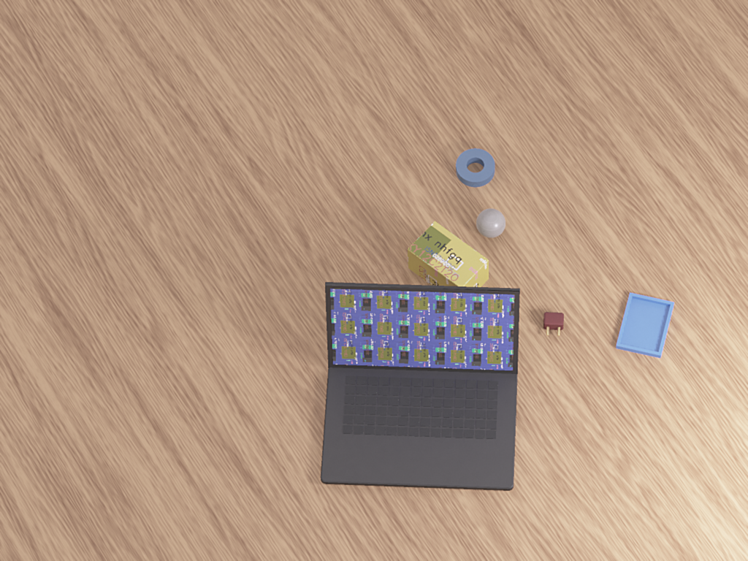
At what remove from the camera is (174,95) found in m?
5.346

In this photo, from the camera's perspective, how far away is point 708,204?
204.63 inches

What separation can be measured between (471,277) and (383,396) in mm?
260

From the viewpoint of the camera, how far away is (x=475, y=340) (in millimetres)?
4982

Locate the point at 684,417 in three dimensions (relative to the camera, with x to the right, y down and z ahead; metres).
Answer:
(0.535, 0.236, 4.997)

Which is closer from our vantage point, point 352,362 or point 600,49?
point 352,362

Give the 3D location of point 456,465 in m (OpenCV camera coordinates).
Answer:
(0.140, 0.316, 4.955)

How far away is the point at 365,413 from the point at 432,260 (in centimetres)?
29.8

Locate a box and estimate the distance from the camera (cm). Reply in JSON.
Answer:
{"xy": [446, 259], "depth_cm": 508.1}

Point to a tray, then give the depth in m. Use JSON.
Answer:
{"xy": [645, 325], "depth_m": 5.082}

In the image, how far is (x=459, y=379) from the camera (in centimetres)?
503.3

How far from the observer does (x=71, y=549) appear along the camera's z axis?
4.917m

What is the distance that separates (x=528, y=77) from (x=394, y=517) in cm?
91.4

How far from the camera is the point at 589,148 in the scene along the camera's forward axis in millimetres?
5261

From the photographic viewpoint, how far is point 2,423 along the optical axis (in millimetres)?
5036

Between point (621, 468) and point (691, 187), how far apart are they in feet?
1.878

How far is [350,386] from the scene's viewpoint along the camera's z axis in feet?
16.513
